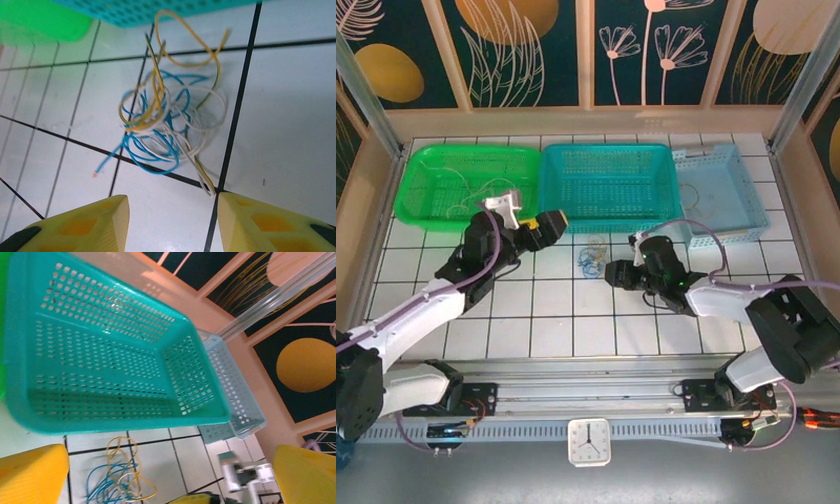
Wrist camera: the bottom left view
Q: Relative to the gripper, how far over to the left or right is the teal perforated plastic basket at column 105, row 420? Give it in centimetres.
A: 6.3 centimetres to the left to line up with the teal perforated plastic basket at column 105, row 420.
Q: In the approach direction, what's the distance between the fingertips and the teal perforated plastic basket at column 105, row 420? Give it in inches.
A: Around 3.8 inches forward.
